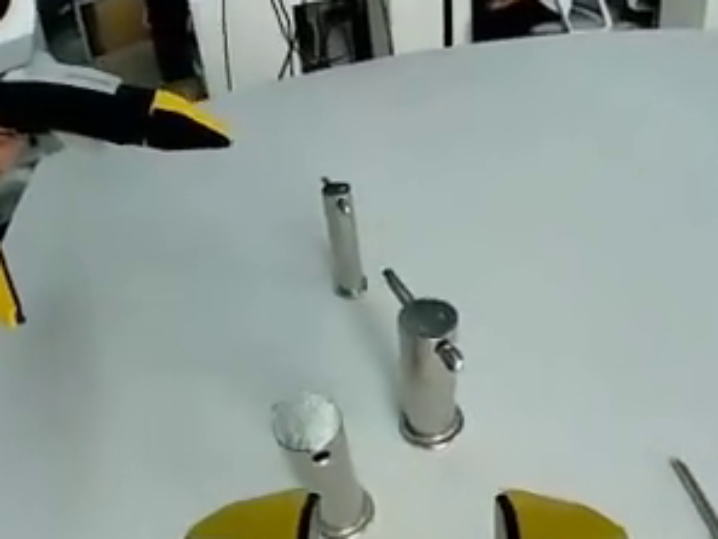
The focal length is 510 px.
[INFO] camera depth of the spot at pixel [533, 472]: 18.2 cm.
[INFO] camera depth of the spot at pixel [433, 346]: 16.2 cm.
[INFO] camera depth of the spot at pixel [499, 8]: 206.9 cm.
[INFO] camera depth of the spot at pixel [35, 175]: 48.3 cm.
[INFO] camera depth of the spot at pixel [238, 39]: 186.2 cm.
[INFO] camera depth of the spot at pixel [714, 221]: 29.1 cm.
